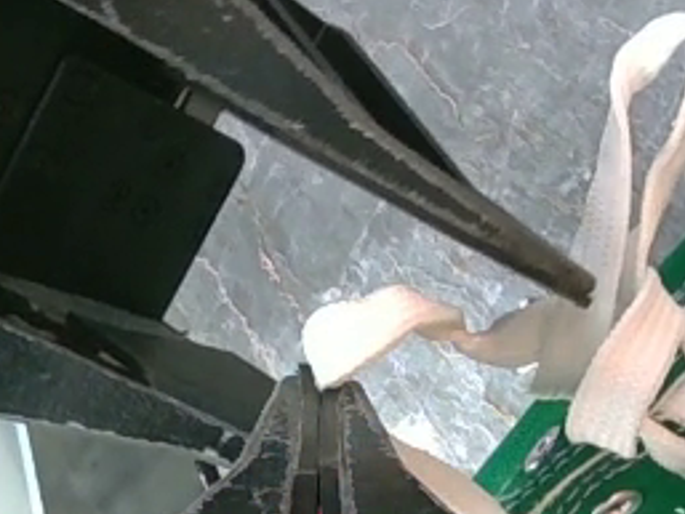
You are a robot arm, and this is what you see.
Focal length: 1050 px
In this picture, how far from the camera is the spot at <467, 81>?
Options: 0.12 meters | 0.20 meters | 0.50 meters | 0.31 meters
0.31 meters
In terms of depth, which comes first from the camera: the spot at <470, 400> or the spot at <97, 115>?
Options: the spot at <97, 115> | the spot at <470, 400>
the spot at <97, 115>
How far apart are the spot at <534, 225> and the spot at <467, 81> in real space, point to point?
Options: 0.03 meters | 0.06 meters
0.06 meters
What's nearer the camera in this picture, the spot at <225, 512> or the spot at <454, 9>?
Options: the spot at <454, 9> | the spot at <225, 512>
the spot at <225, 512>
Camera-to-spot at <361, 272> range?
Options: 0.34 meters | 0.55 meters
0.34 meters
